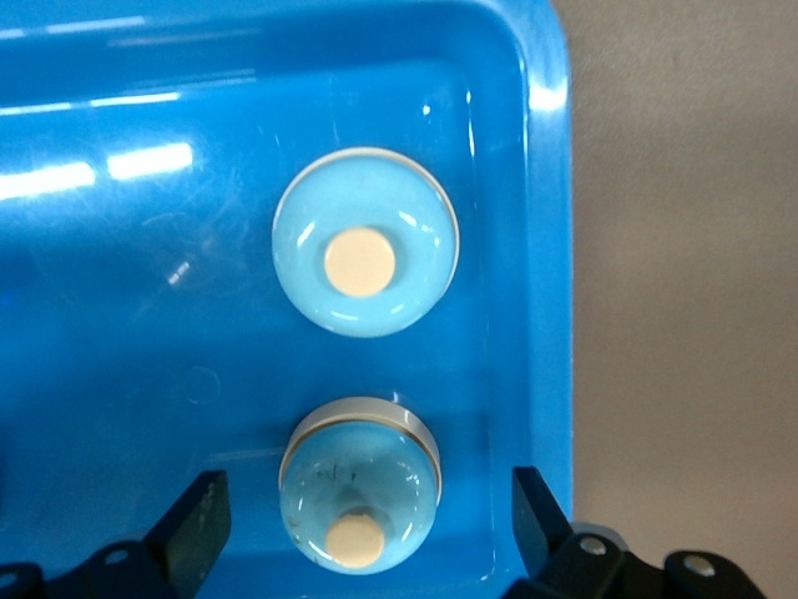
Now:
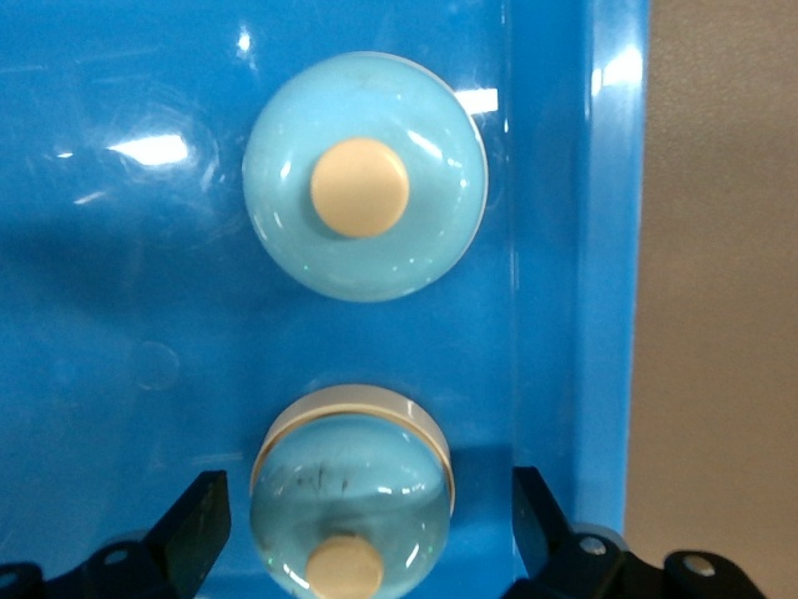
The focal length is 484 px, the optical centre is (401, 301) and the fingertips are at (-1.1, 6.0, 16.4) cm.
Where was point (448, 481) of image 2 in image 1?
[436, 472]
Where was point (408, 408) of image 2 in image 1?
[405, 417]
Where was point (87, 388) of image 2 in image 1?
[147, 403]
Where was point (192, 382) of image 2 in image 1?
[231, 396]
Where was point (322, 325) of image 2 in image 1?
[334, 350]
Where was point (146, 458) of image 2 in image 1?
[191, 455]
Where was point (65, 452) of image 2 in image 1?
[122, 451]
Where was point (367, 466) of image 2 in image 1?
[371, 461]
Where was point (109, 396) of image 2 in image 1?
[163, 408]
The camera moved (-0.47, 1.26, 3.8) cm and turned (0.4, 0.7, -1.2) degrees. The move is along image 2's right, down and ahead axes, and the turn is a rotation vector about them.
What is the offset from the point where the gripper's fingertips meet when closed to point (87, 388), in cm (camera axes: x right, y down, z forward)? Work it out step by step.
Same point in image 1: (147, 403)
Lens distortion: small
Corrected for the turn = (147, 403) rotated by (-0.4, -0.7, 1.2) degrees = (137, 402)
Parallax in x = 137 − 87 = 50 px
Pixels from centre = 137 − 401 = -264 px
Depth = (focal length × move right − pixels from centre × move ahead) / parallax = (484 × (-0.47) − (-264) × 3.8) / 50 = (-227.48 − (-1003.2)) / 50 = 775.72 / 50 = 15.5 cm
Right of the camera = (x − centre x) × depth / focal length = (87 − 401) × 15.5 / 484 = -10.1 cm
Down from the camera = (y − centre y) × depth / focal length = (388 − 301) × 15.5 / 484 = 2.8 cm
From the fingertips = (right, down, depth) − fingertips = (-10.1, 2.8, 15.5) − (-1.1, 6.0, 16.4) = (-9.0, -3.2, -0.9) cm
Would the fingertips close on that exact spot? no
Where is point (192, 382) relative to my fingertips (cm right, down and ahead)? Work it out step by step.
Same point in image 1: (231, 396)
Lens distortion: small
Corrected for the turn = (231, 396) rotated by (-0.4, -0.7, 1.2) degrees = (222, 396)
Parallax in x = 222 − 192 = 30 px
Pixels from centre = 222 − 401 = -179 px
Depth = (focal length × move right − pixels from centre × move ahead) / parallax = (484 × (-0.47) − (-179) × 3.8) / 30 = (-227.48 − (-680.2)) / 30 = 452.72 / 30 = 15.1 cm
Right of the camera = (x − centre x) × depth / focal length = (192 − 401) × 15.1 / 484 = -6.5 cm
Down from the camera = (y − centre y) × depth / focal length = (382 − 301) × 15.1 / 484 = 2.5 cm
From the fingertips = (right, down, depth) − fingertips = (-6.5, 2.5, 15.1) − (-1.1, 6.0, 16.4) = (-5.4, -3.5, -1.3) cm
Would the fingertips close on that exact spot? no
